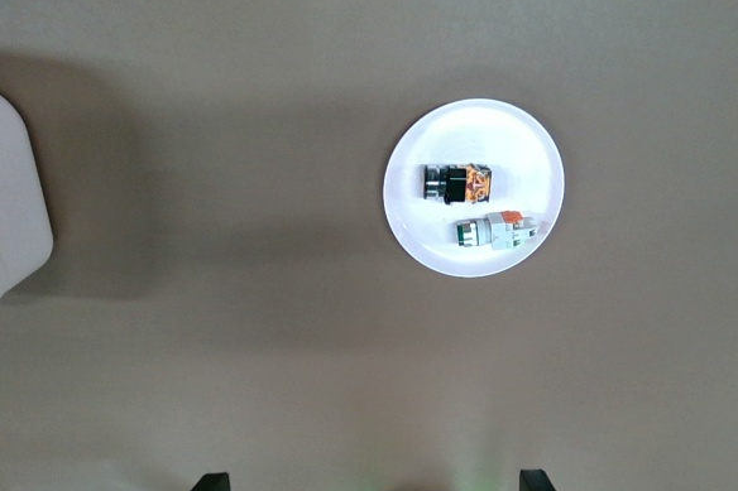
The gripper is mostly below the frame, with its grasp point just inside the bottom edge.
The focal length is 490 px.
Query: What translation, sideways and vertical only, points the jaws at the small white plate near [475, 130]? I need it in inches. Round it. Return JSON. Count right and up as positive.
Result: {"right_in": 3, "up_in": 8}
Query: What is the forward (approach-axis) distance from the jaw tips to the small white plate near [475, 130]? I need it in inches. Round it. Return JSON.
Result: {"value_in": 14}
